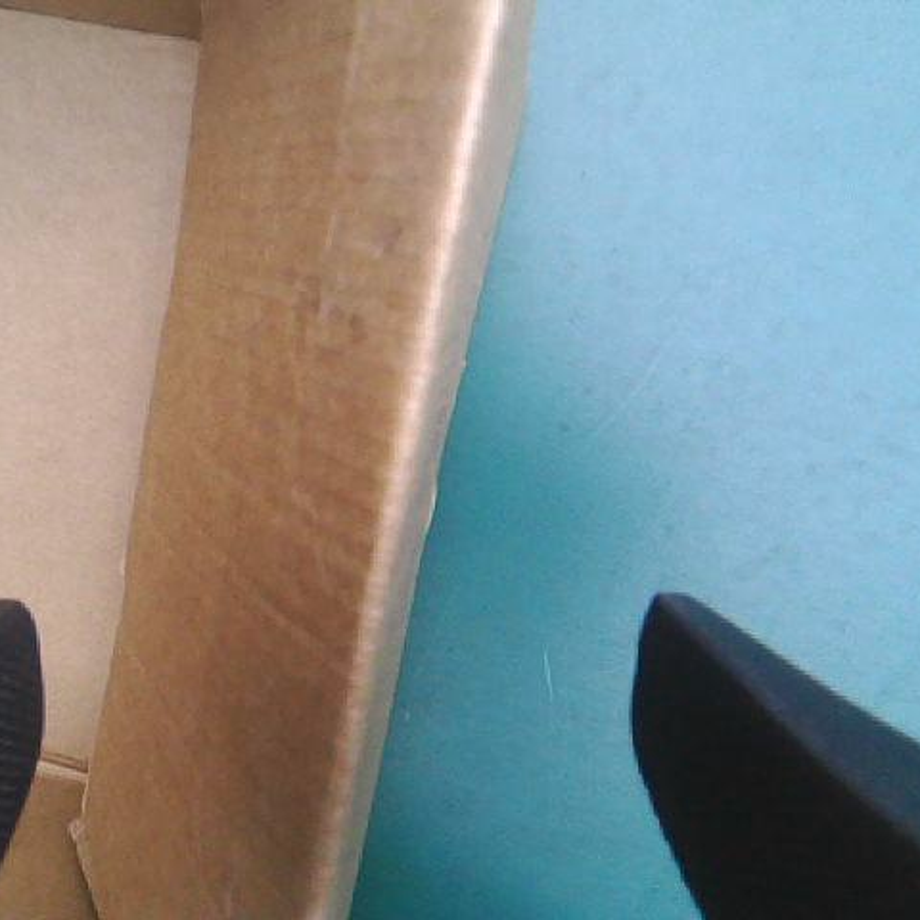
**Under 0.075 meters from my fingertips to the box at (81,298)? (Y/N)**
N

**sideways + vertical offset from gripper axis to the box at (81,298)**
0.057 meters to the left; 0.021 meters up

